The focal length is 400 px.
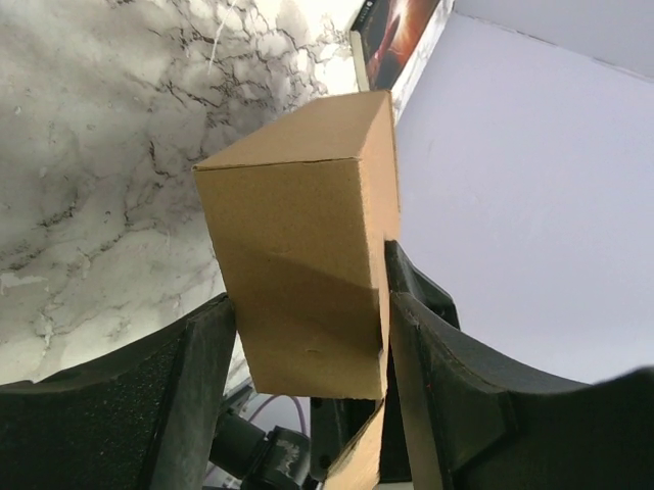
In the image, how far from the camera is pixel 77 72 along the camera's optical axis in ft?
0.44

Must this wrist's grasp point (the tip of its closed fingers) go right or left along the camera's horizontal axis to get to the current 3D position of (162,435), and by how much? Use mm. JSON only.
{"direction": "left", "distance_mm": 27}

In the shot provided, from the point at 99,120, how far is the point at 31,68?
0.103ft

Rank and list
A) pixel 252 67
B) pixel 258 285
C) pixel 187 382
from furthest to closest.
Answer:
pixel 252 67, pixel 258 285, pixel 187 382

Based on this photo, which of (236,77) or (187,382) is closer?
(187,382)

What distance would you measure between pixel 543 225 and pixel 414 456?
2.433 feet

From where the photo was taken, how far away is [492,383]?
64 mm

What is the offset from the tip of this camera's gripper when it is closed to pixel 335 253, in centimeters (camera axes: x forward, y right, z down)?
(-2.7, 0.9, -1.7)

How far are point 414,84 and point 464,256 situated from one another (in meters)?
0.33

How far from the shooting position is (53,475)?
0.05 metres

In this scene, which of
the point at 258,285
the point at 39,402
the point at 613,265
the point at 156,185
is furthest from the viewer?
the point at 613,265

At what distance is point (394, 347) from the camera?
128 mm

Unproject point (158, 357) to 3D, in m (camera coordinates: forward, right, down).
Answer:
(0.086, -0.037, 0.023)

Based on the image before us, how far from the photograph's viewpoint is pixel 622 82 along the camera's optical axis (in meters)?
0.72

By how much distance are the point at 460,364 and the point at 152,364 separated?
6.2cm

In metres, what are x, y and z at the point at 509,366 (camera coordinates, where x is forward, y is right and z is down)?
(0.078, 0.035, 0.023)

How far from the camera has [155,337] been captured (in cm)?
9.7

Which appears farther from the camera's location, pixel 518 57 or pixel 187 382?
pixel 518 57

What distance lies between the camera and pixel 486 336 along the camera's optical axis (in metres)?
0.74

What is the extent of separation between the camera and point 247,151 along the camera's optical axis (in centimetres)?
12.9

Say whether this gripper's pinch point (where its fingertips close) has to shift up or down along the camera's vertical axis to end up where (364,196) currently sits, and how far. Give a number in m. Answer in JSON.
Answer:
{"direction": "up", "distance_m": 0.034}

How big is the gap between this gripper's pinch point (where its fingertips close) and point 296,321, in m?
0.01

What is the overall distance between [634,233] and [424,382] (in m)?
0.81

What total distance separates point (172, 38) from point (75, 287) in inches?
4.63

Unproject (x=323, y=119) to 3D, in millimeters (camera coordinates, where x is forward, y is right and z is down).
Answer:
(174, -3, -57)

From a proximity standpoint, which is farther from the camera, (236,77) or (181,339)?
(236,77)

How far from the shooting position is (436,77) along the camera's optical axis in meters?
0.78
